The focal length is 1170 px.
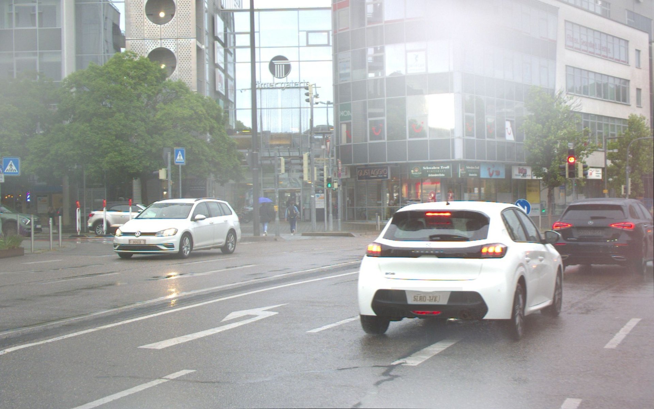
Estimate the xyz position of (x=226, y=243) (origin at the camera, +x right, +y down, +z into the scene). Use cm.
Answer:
(-250, 109, 2963)

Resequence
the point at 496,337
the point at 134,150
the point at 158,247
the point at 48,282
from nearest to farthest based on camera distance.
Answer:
the point at 496,337, the point at 48,282, the point at 158,247, the point at 134,150

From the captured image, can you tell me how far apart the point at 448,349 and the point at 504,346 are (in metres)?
0.56

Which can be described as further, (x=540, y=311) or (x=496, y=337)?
(x=540, y=311)

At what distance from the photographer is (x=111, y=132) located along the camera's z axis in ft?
221

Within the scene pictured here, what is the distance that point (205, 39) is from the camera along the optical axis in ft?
251

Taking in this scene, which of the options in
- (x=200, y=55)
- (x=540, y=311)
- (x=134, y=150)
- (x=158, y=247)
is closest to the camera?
(x=540, y=311)

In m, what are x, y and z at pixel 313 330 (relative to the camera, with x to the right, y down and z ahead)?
(-0.12, 1.29, 11.64)

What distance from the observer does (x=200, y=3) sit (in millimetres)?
76471

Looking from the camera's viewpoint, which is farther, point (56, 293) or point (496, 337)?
point (56, 293)

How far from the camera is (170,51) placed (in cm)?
7909

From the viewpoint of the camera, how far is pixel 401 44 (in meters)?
77.7

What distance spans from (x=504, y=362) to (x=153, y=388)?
3748 mm

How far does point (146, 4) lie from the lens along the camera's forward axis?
76.7 meters

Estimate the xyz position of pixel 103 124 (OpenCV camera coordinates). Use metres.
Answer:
(-12.83, -4.38, 67.68)

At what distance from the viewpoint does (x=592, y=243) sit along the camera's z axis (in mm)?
21435

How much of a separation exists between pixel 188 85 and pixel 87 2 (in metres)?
13.7

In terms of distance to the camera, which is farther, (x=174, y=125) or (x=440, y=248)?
(x=174, y=125)

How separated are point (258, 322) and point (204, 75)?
208ft

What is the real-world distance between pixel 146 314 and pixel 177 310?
1.36 feet

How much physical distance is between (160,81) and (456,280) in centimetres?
5980

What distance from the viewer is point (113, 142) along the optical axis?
66964 mm

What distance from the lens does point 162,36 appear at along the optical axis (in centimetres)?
7660
